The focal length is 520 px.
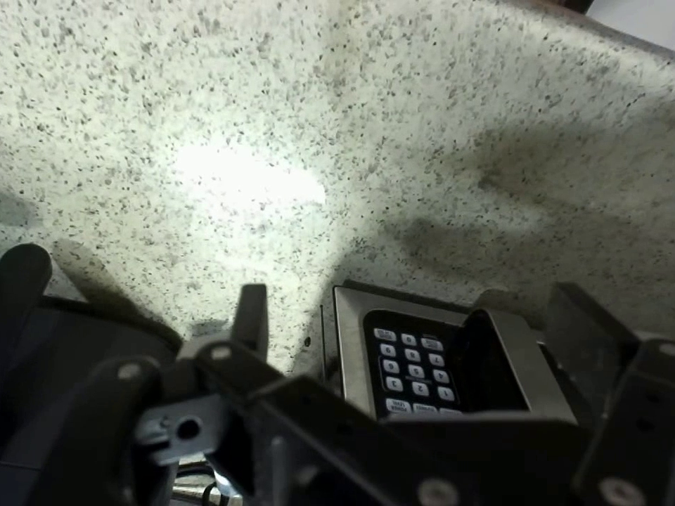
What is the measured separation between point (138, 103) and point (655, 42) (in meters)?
0.345

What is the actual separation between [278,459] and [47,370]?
0.344 meters

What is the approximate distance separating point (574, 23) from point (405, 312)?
22.8 cm

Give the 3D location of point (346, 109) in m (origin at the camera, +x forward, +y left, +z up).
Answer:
(0.356, -0.006, 0.099)

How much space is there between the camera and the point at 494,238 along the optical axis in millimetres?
431

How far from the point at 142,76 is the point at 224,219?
0.119 metres

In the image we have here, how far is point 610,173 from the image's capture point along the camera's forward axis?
1.318 ft

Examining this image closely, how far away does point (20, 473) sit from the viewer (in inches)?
12.32

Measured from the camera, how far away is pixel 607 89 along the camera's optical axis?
362 mm

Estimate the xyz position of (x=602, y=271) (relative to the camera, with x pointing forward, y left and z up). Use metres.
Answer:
(0.460, -0.230, -0.016)

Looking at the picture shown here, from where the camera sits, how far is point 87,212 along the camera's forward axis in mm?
388

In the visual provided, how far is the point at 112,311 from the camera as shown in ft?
1.469

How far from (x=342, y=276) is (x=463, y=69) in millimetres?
188

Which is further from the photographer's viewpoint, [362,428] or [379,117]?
[379,117]

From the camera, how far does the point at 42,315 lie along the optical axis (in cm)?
40.4

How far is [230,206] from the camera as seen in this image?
1.293ft

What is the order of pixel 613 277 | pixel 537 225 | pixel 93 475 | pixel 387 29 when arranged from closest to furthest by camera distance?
pixel 93 475
pixel 387 29
pixel 537 225
pixel 613 277

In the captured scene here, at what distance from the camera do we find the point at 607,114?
1.225 feet

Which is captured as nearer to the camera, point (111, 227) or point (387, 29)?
point (387, 29)

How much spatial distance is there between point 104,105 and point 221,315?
0.204 meters

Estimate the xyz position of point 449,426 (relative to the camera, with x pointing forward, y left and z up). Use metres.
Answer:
(0.097, -0.021, -0.032)

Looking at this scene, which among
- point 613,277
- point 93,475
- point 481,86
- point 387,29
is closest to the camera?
point 93,475

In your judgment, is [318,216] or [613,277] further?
[613,277]
